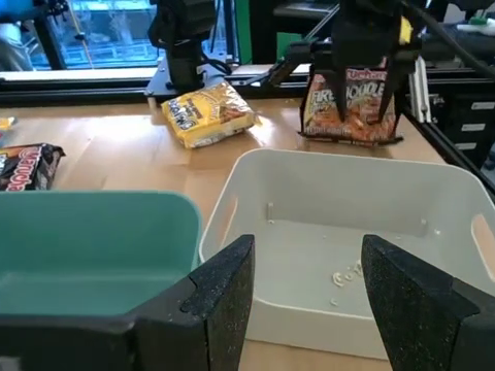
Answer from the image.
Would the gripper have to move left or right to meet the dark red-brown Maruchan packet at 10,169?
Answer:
Left.
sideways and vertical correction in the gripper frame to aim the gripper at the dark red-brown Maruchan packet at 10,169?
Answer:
11.3 inches left; 1.7 inches down.
